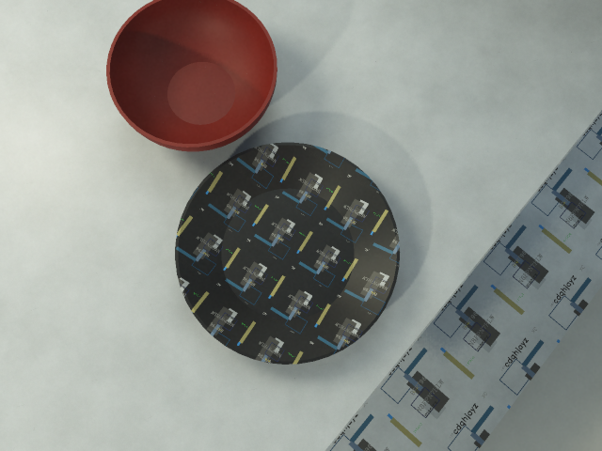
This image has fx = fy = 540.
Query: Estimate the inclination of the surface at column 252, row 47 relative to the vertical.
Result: 38 degrees
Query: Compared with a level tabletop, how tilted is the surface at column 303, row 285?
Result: 0 degrees
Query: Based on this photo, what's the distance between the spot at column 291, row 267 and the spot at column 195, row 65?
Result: 255 mm
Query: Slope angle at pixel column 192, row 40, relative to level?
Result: 37 degrees
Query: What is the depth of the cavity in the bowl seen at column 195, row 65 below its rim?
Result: 60 mm
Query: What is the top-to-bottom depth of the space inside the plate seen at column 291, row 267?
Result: 25 mm
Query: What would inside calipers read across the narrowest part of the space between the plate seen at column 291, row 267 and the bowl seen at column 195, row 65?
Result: 14 mm
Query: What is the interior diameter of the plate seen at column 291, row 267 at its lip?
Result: 222 mm
